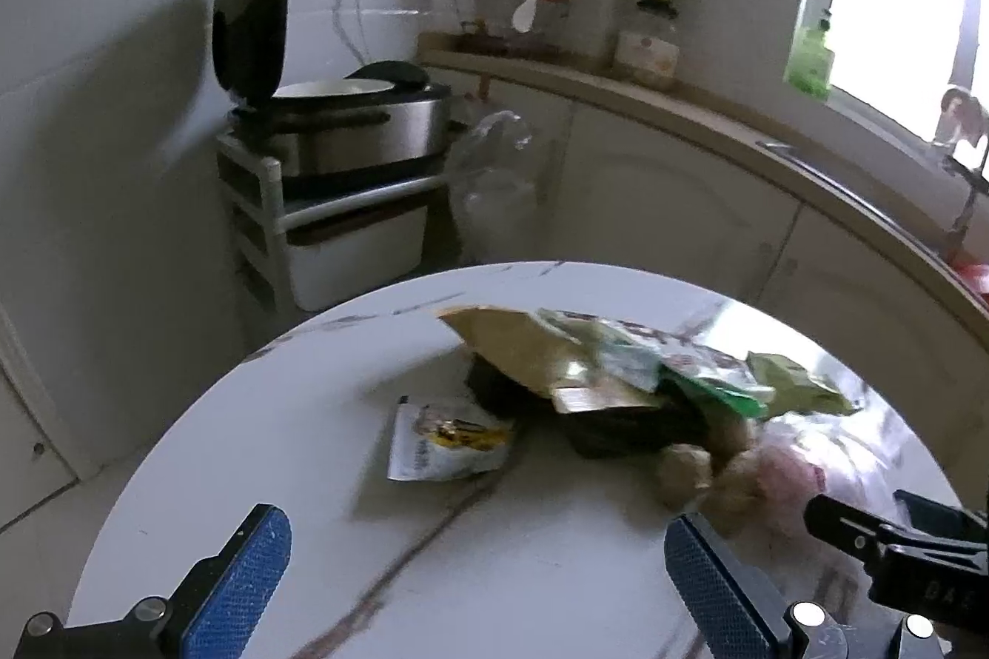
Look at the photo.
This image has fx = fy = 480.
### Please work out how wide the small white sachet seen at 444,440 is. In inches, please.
The real-world width of the small white sachet seen at 444,440 is close to 2.3 inches.

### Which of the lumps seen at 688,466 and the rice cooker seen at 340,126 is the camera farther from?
Ranking the lumps seen at 688,466 and the rice cooker seen at 340,126 by depth, the farther comes out as the rice cooker.

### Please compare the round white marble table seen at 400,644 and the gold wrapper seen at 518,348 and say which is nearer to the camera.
When the round white marble table seen at 400,644 and the gold wrapper seen at 518,348 are compared by distance to the camera, the closer is the round white marble table.

